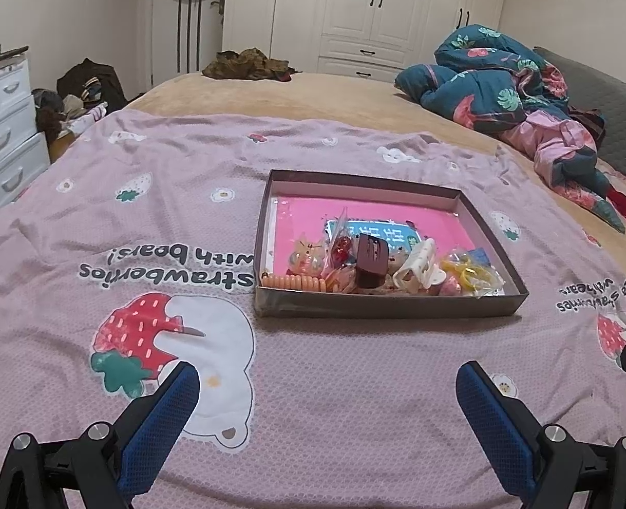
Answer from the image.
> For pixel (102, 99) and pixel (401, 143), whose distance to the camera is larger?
pixel (102, 99)
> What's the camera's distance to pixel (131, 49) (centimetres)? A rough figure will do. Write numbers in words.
two hundred twenty-five centimetres
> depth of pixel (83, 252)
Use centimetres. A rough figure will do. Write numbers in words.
thirty-one centimetres
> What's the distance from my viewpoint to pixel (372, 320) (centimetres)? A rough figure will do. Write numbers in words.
thirty centimetres
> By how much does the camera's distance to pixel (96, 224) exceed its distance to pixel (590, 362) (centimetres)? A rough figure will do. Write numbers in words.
nine centimetres
